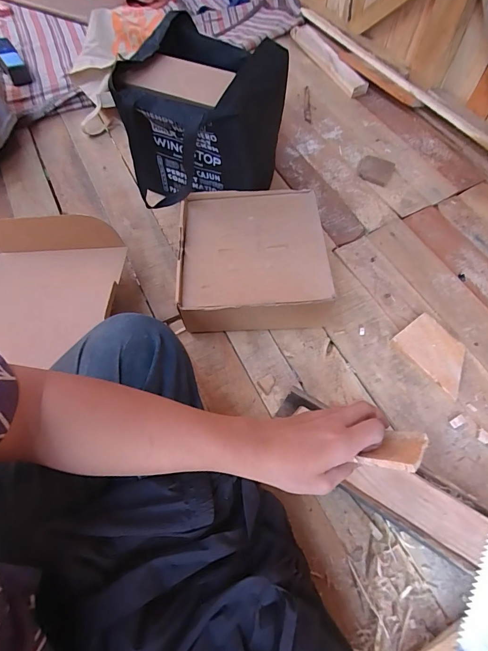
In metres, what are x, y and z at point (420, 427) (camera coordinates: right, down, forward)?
(0.288, 0.162, 0.589)

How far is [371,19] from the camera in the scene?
95.6cm

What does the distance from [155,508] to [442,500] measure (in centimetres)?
38.1

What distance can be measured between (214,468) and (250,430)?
0.049 metres

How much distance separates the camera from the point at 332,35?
1010 millimetres

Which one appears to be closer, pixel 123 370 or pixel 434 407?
pixel 123 370

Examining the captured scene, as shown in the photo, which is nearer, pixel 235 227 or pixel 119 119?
pixel 235 227

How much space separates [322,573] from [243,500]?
0.200 m

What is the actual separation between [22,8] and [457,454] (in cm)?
201.1

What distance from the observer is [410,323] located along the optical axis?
65.9 cm

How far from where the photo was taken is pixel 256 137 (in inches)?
23.52

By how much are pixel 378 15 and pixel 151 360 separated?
1.181 meters

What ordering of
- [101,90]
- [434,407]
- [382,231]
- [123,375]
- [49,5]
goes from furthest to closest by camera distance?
[49,5] > [101,90] > [382,231] > [434,407] > [123,375]

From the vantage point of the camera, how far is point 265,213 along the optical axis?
2.185ft

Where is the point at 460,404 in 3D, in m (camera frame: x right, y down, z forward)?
(0.365, 0.130, 0.602)

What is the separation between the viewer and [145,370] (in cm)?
40.5

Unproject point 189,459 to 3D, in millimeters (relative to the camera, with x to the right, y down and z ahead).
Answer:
(-51, 123, 347)

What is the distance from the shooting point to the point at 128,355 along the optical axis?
405 millimetres

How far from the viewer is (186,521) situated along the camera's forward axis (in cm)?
36.5

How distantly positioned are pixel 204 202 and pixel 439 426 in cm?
58.1

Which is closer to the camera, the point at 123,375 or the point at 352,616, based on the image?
the point at 123,375

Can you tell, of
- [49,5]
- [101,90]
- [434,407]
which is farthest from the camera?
[49,5]

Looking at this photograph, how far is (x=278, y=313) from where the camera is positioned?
1.981 ft
